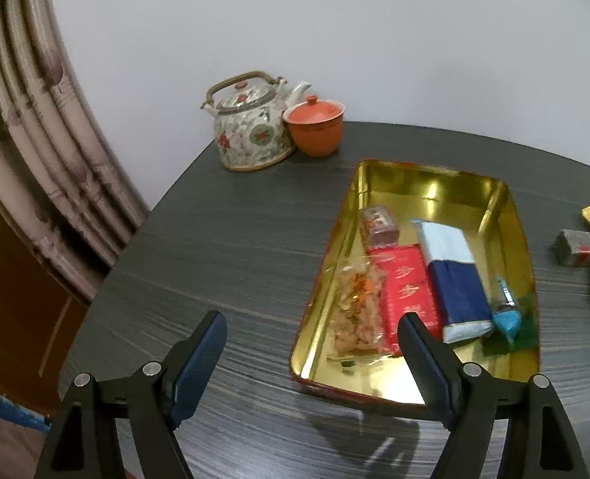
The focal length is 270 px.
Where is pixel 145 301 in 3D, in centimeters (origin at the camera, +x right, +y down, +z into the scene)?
(-17.2, 7.0, 26.7)

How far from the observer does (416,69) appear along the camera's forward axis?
333mm

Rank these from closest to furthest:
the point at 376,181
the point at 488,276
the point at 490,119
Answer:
the point at 488,276 < the point at 376,181 < the point at 490,119

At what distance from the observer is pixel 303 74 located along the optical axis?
0.405 metres

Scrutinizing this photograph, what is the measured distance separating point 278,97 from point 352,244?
253 mm

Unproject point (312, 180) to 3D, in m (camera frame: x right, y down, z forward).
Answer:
(0.022, -0.078, 0.349)

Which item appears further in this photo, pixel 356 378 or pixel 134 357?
pixel 134 357

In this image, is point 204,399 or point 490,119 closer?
point 204,399

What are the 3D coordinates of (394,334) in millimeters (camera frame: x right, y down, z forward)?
(75, 72, 185)

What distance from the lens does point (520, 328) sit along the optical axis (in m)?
0.148

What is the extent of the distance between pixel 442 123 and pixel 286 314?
1.330 ft

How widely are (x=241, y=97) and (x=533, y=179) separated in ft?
1.487

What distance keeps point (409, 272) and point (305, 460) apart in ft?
0.578

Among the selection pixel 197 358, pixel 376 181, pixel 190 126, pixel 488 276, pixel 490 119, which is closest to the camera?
pixel 197 358

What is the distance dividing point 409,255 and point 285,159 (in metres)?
0.248

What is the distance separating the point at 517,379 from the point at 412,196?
22.8cm

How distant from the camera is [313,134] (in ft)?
1.116

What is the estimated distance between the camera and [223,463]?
5.83 inches

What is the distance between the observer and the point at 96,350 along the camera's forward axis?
23.1 cm

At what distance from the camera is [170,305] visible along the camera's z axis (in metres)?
0.258

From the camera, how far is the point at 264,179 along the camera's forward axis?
371mm

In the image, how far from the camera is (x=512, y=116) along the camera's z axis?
1.015ft

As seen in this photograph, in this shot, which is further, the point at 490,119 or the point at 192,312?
the point at 490,119
